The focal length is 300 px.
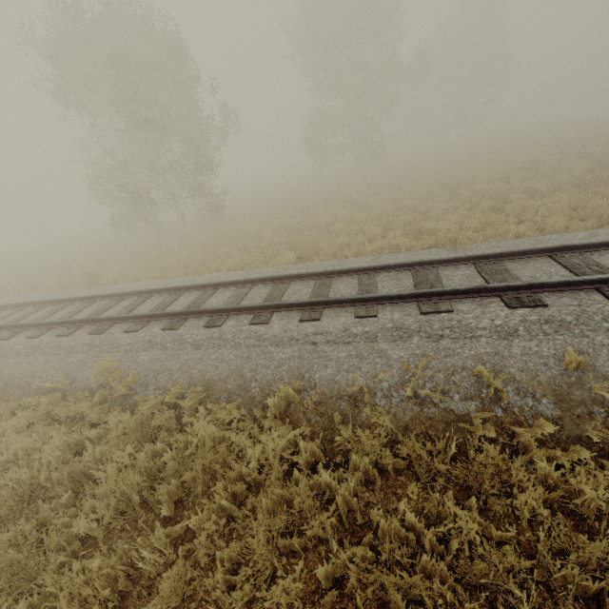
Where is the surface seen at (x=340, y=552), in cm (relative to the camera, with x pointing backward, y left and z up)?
(-292, -34, -238)

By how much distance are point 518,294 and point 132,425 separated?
258 inches

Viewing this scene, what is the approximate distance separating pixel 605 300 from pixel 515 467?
11.3ft

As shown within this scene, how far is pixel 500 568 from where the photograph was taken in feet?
7.96

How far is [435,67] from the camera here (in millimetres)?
35000

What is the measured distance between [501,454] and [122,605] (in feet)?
14.6

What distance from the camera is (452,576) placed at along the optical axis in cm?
280

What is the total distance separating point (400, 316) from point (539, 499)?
121 inches

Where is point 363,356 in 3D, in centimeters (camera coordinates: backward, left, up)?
(-495, -95, -84)

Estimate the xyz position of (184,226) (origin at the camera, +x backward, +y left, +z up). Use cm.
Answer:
(-1973, 780, 503)

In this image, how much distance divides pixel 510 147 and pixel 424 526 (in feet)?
89.7

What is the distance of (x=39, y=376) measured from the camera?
6.52 m

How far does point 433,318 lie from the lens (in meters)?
5.24

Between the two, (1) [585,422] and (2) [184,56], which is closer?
(1) [585,422]

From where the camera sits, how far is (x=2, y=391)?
6.44m

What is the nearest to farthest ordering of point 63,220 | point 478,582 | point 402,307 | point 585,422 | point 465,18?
1. point 478,582
2. point 585,422
3. point 402,307
4. point 465,18
5. point 63,220

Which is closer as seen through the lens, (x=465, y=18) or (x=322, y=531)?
(x=322, y=531)

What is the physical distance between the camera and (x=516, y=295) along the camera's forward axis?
525 centimetres

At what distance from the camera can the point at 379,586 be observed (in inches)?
105

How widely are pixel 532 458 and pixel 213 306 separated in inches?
237

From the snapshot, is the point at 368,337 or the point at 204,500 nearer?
the point at 204,500

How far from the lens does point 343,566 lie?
115 inches

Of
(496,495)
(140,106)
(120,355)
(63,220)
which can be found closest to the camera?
(496,495)
